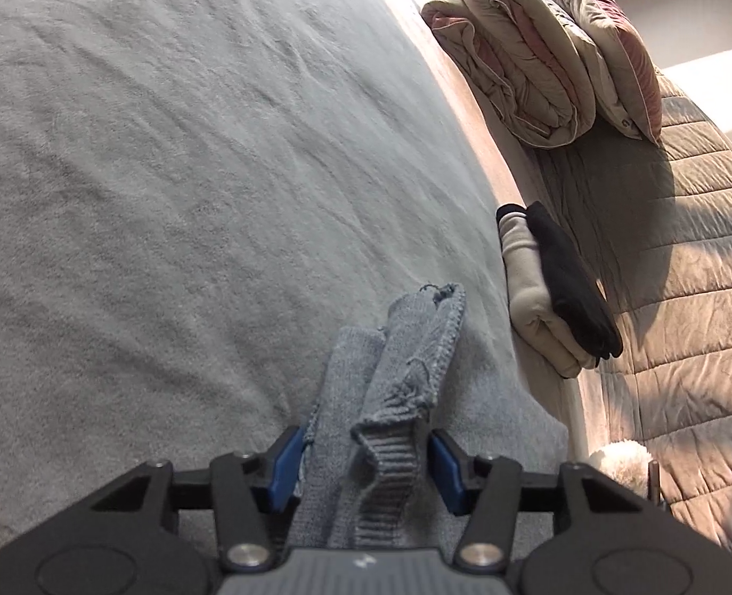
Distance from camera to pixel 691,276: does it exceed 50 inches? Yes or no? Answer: No
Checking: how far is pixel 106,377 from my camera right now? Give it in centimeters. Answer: 9.8
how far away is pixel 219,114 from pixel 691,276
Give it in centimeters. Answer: 94.0
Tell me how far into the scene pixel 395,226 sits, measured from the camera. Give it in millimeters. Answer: 272
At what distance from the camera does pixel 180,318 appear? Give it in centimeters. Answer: 12.5
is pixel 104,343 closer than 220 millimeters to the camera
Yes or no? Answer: Yes
